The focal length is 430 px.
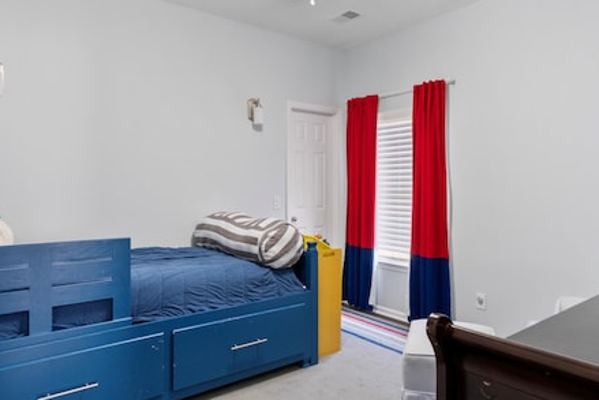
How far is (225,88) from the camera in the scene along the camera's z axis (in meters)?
3.71

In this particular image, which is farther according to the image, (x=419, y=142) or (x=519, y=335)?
(x=419, y=142)

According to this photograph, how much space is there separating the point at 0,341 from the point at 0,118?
1534 mm

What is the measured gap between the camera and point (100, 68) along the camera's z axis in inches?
122

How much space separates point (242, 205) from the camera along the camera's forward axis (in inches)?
150

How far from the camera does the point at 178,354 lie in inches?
90.7

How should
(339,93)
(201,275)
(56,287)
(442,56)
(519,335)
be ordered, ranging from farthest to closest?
1. (339,93)
2. (442,56)
3. (201,275)
4. (56,287)
5. (519,335)

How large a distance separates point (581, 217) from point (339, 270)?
1.62 metres

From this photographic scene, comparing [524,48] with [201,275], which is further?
[524,48]

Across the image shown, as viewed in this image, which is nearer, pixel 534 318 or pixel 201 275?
pixel 201 275

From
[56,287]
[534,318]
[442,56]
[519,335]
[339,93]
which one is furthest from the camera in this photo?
[339,93]

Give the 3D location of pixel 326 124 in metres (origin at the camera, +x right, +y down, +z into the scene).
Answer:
(0.29, -0.78, 4.46)

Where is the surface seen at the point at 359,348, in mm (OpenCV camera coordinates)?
(444, 1088, 3199)

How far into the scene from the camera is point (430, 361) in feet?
6.82

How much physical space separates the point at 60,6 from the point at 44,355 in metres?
2.25

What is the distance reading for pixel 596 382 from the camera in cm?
81

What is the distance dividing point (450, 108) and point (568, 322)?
2388 mm

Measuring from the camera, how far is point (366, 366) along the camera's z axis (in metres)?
2.88

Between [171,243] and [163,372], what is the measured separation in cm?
131

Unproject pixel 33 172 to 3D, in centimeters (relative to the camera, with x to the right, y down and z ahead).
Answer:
(-171, -18, 285)

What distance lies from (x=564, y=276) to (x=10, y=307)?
3.08 metres

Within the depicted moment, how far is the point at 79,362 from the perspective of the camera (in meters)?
2.02

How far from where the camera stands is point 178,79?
3452 millimetres
